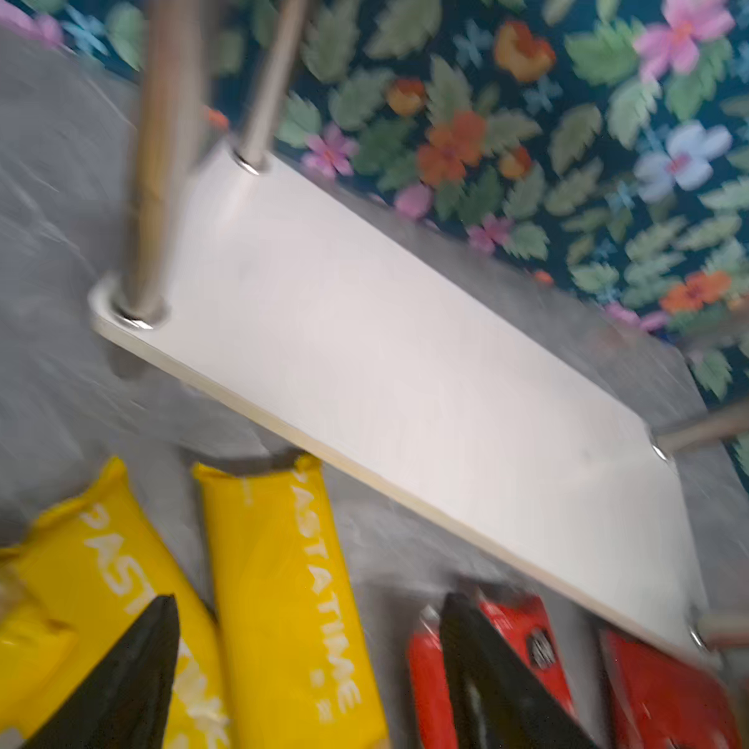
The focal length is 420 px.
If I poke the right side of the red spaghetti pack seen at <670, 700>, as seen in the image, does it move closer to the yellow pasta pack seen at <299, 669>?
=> yes
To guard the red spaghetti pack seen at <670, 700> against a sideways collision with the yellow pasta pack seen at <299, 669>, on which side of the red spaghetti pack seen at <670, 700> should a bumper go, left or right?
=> left
